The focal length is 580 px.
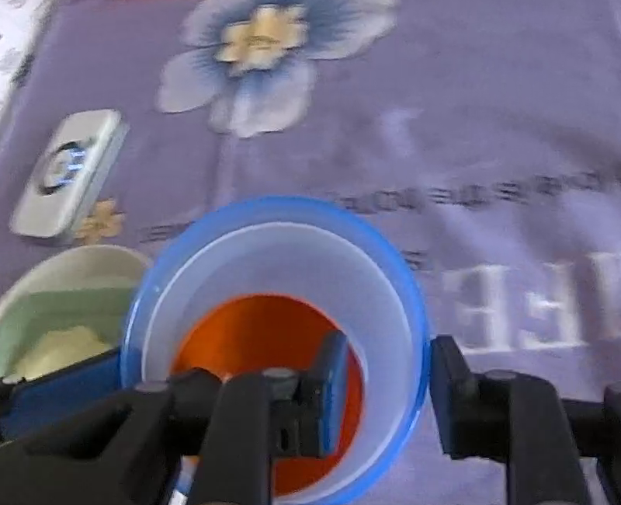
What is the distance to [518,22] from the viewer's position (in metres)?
0.302

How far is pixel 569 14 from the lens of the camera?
291 mm

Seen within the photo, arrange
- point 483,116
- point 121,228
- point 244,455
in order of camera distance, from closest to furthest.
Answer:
point 244,455
point 483,116
point 121,228

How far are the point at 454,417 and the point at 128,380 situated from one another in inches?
4.45

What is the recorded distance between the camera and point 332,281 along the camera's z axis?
167 mm

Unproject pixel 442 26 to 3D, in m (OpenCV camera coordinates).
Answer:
(0.077, -0.135, 0.321)

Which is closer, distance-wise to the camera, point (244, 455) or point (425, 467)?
point (244, 455)

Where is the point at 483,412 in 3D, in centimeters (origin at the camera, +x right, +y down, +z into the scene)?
(2.9, 2.8, 9.4)

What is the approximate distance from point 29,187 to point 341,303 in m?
0.304

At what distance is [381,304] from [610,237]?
0.426ft

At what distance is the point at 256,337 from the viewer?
0.564 ft

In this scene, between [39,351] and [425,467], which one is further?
[39,351]

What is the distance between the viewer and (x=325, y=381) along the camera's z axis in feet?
0.348

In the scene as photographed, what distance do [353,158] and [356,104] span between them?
1.47 inches

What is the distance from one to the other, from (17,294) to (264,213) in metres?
0.227

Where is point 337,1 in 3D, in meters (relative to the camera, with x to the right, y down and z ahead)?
(0.015, -0.169, 0.366)

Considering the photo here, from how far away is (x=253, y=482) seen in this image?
66mm

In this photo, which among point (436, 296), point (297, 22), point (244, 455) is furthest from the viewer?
point (297, 22)

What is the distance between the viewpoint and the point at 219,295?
0.178 meters

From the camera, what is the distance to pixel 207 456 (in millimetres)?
73

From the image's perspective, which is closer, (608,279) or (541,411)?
(541,411)

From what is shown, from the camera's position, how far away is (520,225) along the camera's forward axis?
0.246 m

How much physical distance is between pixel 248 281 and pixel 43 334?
7.87 inches
